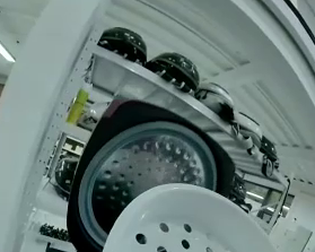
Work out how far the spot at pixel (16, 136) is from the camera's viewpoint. 57 cm
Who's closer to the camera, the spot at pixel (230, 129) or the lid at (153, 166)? the lid at (153, 166)
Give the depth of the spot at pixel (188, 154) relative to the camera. 28 cm
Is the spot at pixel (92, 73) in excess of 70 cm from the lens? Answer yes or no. yes
